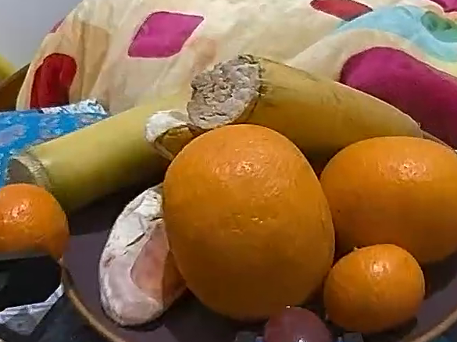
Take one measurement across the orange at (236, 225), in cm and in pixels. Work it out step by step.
Physical size ≈ 5.1 cm
Endpoints: (171, 251), (322, 191)
Apparent size = √((322 − 171)² + (251 − 191)²) = 162 px
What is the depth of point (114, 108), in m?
0.560
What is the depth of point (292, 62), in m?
0.467
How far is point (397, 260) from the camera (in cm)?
15.0
